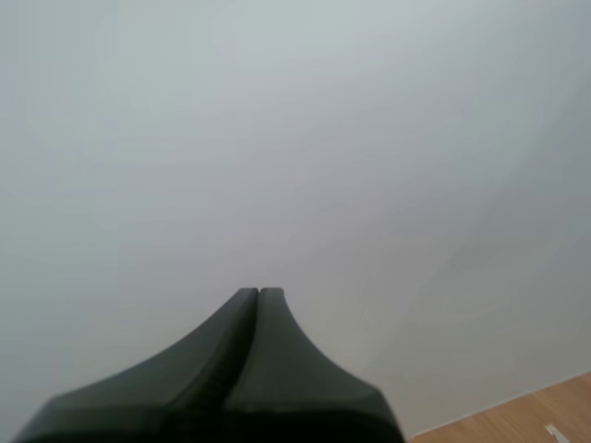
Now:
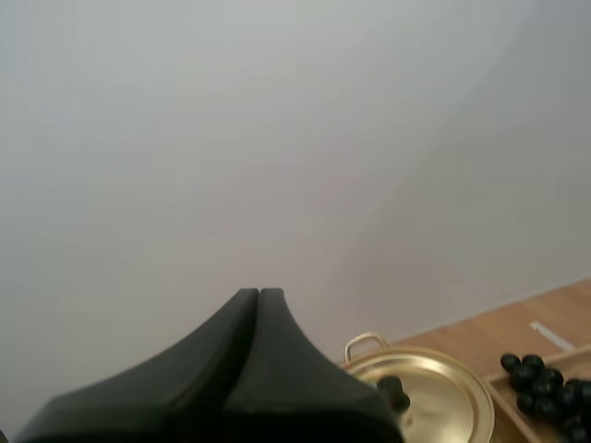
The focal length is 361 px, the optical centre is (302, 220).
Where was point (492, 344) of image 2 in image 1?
out of view
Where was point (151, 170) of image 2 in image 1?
[171, 295]
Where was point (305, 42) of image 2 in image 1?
[325, 167]
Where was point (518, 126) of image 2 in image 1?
[531, 234]
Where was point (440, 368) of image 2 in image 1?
out of view
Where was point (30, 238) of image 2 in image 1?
[46, 365]
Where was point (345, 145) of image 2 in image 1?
[365, 261]
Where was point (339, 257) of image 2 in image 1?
[358, 363]
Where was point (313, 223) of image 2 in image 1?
[333, 334]
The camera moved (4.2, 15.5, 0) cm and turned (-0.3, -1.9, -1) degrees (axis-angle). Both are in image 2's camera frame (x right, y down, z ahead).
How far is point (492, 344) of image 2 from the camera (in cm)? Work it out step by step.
In image 1: out of view, so can't triangulate
Depth by eye ≈ 48.5 cm
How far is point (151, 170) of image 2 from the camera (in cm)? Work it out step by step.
In image 1: (171, 295)
Lens distortion: small
Without the rotation = (171, 295) rotated by (0.3, 1.9, 1) degrees = (183, 290)
Shift in y = 290 - 170 = 120 px
Pixels from centre = 290 - 220 = 70 px
Depth = (focal length · move down - pixels from centre · move ahead) / shift = (361 · 15.5 - 70 · 0) / 120 = (5595.5 - 0) / 120 = 5595.5 / 120 = 46.6 cm
